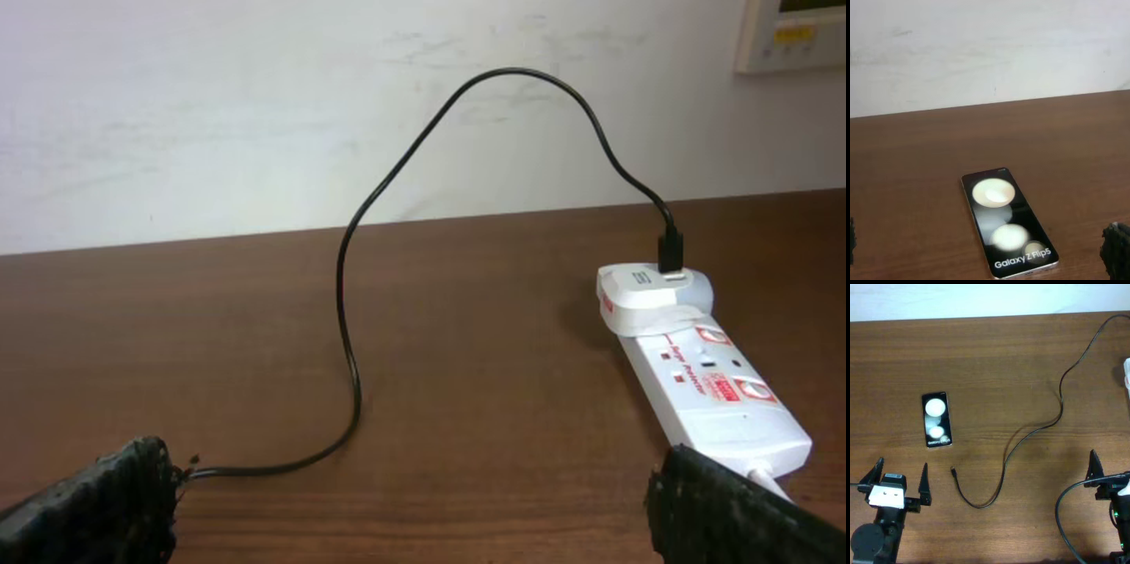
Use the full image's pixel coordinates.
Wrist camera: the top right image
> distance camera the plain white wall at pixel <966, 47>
56.2 centimeters
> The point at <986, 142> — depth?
48.0 centimeters
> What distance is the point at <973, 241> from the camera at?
29.8 centimeters
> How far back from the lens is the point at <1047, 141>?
48.0 centimeters
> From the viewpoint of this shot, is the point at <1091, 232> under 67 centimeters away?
Yes
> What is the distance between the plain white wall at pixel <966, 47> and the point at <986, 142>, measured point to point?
21.8 centimeters
